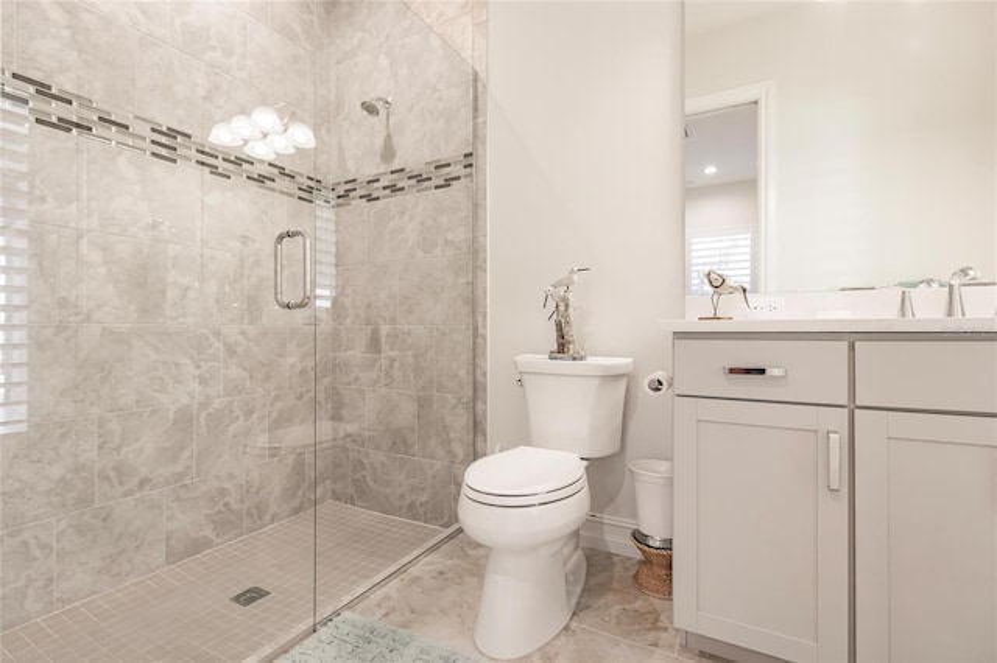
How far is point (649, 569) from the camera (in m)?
1.595
